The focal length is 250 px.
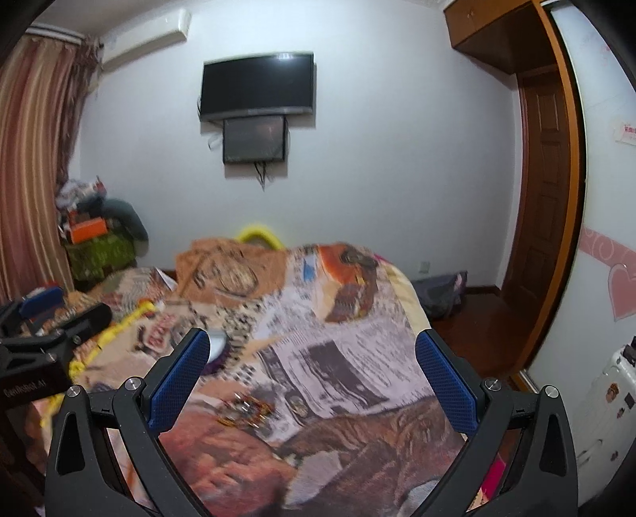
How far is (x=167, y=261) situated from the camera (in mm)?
1663

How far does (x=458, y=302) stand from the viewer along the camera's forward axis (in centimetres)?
147.1

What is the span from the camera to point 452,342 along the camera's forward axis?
1300 mm

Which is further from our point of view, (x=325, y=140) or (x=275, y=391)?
(x=325, y=140)

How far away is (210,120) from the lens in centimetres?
131.7

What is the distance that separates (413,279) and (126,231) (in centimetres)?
220.2

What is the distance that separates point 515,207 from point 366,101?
1474 millimetres

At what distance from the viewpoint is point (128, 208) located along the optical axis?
4.435 feet

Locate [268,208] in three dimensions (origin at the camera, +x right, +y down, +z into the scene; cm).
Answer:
(-26.6, -35.6, 154.9)

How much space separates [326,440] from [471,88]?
7.129 ft

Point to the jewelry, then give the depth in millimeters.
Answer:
(245, 410), 262 millimeters

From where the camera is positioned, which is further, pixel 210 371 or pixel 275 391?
pixel 210 371

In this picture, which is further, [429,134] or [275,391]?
[429,134]

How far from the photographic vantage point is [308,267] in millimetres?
917

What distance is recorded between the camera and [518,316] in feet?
4.585

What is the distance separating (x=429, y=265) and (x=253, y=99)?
167.8 cm

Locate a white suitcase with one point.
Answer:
(604, 406)

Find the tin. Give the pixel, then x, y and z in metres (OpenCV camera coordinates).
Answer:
(217, 350), at (-0.165, 0.156, 0.397)

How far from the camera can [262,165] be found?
144.6 cm

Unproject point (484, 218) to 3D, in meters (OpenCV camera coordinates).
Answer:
(1.385, -0.354, 1.565)
